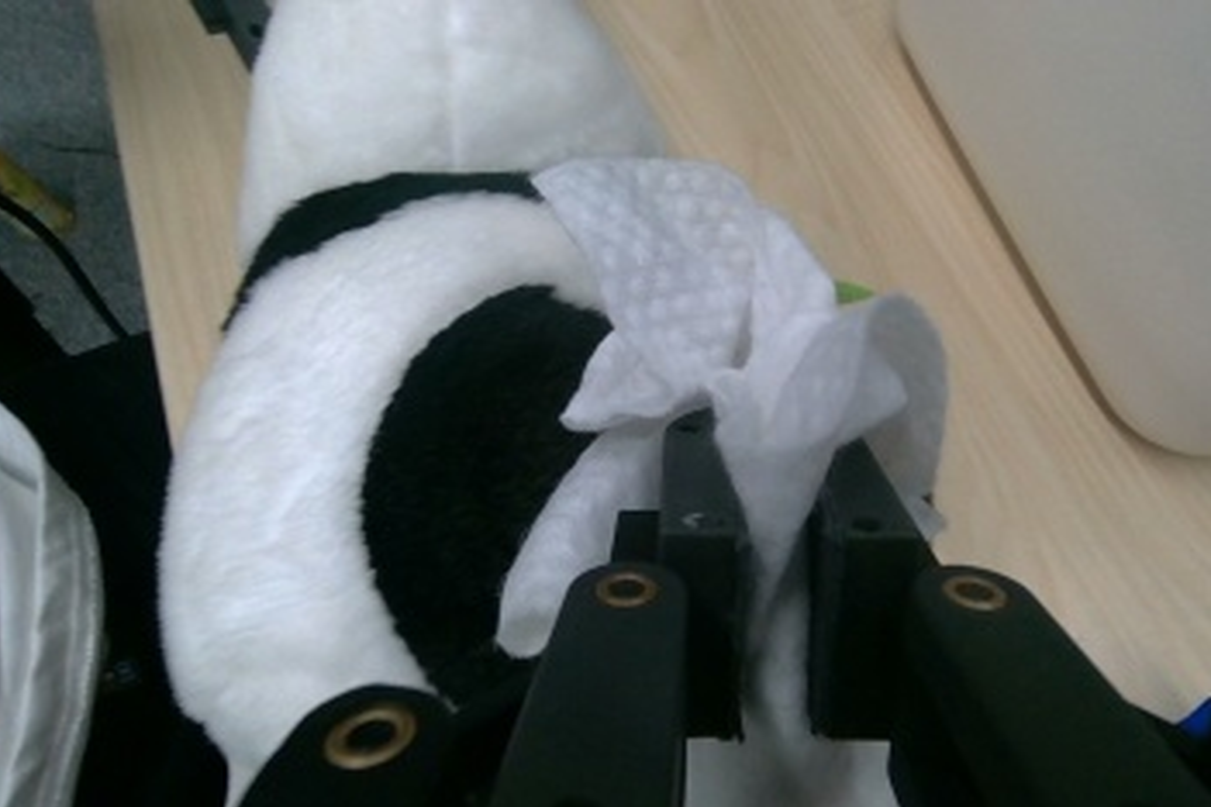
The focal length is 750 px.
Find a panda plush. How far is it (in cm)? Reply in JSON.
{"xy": [453, 374], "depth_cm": 14.4}
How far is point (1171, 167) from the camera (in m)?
0.21
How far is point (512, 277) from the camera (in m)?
0.15
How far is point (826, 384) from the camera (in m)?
0.09
